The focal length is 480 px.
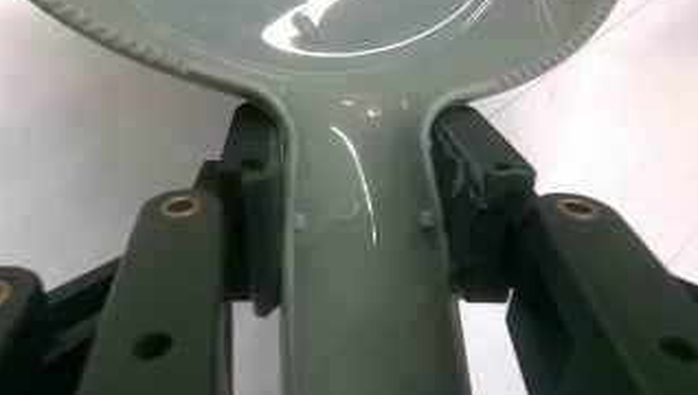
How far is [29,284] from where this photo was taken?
5.9 cm

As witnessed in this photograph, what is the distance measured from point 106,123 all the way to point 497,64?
5.31 inches

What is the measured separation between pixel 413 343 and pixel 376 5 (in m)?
0.091

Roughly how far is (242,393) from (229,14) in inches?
4.27

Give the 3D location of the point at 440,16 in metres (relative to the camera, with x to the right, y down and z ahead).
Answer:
(0.026, -0.051, 0.135)

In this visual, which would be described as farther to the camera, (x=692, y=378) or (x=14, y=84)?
(x=14, y=84)

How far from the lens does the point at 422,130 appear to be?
0.099 m

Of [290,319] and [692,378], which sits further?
[290,319]

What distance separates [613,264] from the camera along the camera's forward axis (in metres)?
0.069

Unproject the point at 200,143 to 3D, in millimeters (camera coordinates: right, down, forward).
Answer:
(-55, -20, 174)

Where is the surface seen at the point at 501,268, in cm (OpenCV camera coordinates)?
(2.8, 1.3, 8.9)

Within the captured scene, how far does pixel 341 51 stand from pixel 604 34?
0.192 metres

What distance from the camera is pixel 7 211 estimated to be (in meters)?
0.147

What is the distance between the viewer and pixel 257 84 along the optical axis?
9.6 centimetres

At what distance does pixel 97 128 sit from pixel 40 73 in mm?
33

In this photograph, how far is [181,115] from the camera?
0.177 m

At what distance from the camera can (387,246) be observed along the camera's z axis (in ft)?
0.304

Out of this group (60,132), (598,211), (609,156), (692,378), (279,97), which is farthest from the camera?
(609,156)

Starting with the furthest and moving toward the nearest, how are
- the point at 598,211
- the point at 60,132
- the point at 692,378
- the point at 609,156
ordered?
the point at 609,156 → the point at 60,132 → the point at 598,211 → the point at 692,378

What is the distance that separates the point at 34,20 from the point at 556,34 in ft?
0.619

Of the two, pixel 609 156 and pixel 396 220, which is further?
pixel 609 156

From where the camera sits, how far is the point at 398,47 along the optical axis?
0.423 ft

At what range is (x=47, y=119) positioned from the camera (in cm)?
16.3
